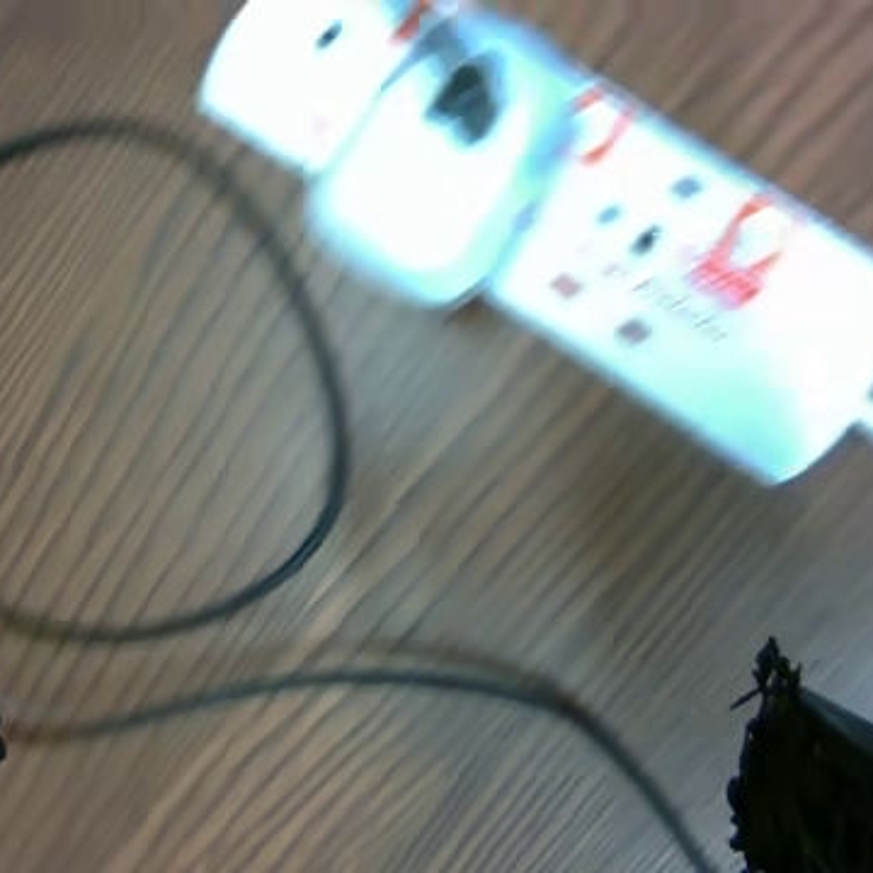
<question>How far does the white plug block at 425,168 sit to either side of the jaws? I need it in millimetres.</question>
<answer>Right 12mm</answer>
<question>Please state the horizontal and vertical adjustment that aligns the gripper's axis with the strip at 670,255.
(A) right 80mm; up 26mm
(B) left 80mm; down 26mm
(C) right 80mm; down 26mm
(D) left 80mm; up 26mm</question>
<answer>A</answer>
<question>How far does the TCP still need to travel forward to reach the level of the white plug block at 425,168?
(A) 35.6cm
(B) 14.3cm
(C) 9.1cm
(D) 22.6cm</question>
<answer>B</answer>
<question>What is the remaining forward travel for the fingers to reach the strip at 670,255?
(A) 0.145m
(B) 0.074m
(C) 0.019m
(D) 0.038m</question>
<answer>A</answer>
